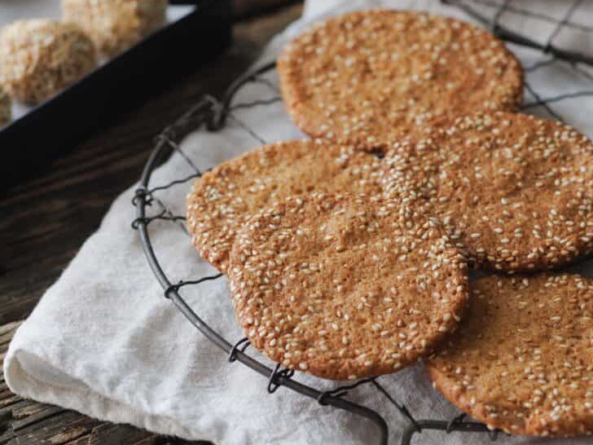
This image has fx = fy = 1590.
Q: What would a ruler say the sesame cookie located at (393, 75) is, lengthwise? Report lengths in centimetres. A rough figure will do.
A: approximately 8 centimetres
